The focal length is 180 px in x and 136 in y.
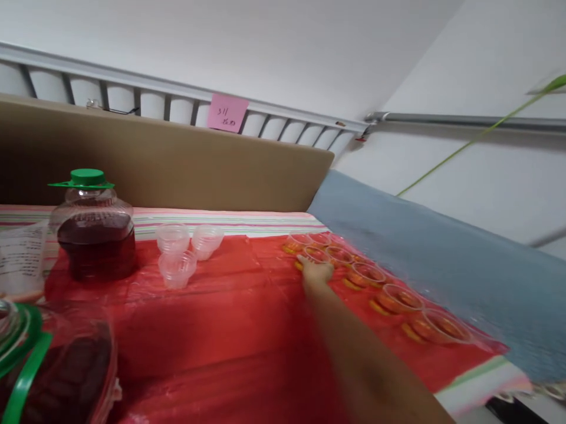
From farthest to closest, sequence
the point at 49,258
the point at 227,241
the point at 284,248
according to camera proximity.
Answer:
the point at 284,248
the point at 227,241
the point at 49,258

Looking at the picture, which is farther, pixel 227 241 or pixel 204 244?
pixel 227 241

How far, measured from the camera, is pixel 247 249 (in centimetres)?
53.5

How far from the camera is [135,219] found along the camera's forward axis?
468 millimetres

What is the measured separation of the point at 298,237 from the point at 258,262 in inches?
6.50

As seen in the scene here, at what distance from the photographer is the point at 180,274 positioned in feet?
1.06

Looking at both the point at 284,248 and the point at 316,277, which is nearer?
the point at 316,277

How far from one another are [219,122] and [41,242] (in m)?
0.74

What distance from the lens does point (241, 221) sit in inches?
27.55

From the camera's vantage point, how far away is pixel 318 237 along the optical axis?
2.180ft

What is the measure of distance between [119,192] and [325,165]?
87.4cm

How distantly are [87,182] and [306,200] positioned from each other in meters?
0.88

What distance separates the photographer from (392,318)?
20.56 inches

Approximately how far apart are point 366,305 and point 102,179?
0.64 metres

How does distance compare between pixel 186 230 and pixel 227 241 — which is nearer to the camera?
pixel 186 230

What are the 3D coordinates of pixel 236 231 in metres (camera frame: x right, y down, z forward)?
(-0.146, 0.086, 0.601)

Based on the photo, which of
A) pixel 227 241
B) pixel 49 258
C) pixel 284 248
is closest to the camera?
pixel 49 258

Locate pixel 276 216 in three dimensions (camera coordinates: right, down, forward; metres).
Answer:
(-0.029, 0.030, 0.856)

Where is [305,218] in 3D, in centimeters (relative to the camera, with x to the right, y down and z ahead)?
(9.2, 3.8, 92.1)

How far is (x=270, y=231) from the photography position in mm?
679

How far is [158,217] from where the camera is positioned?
20.67 inches

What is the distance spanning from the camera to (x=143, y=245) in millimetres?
393

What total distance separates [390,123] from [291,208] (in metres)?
0.68
